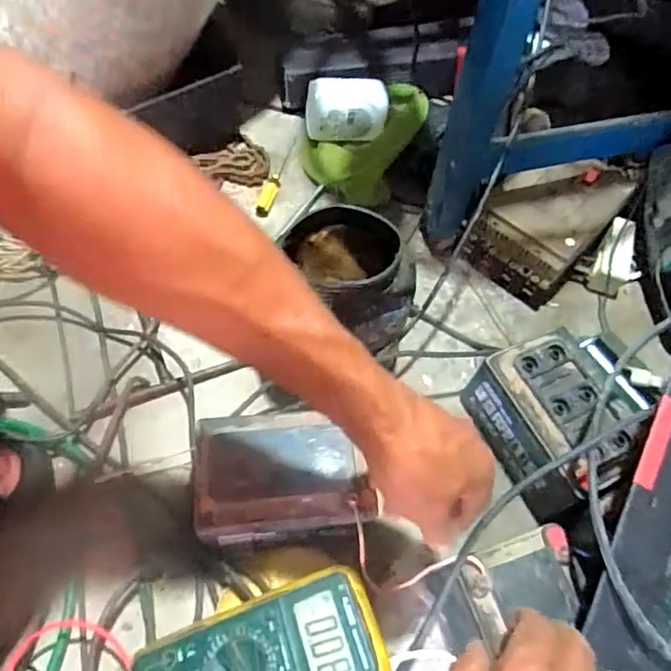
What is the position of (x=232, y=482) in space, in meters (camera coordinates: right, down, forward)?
(-0.086, 0.124, 0.472)

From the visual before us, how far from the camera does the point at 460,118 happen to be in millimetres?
615

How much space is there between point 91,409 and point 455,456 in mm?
405

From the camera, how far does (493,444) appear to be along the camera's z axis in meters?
0.576

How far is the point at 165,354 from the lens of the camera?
0.599m

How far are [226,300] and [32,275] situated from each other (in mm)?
519

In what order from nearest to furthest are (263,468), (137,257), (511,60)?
(137,257) → (263,468) → (511,60)

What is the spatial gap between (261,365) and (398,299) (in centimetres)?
24.6

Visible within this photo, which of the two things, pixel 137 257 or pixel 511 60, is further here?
pixel 511 60

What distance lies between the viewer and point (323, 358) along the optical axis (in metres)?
0.305

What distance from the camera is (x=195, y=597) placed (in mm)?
511

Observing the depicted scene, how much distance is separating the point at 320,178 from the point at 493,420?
409mm

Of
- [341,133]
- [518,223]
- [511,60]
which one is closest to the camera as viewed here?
[511,60]

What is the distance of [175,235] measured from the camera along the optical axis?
0.257 metres

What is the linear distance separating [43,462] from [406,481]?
15.34 inches

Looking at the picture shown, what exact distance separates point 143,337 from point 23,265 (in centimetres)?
19.0

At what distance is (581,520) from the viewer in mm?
523

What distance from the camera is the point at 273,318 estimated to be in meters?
0.293

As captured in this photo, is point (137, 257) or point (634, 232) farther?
point (634, 232)

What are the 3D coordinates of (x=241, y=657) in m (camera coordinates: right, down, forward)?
(-0.070, 0.240, 0.419)

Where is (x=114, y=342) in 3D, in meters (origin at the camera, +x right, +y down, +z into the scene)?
(-0.254, 0.009, 0.647)

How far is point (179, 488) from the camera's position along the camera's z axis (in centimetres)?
56.1

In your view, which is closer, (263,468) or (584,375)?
(263,468)
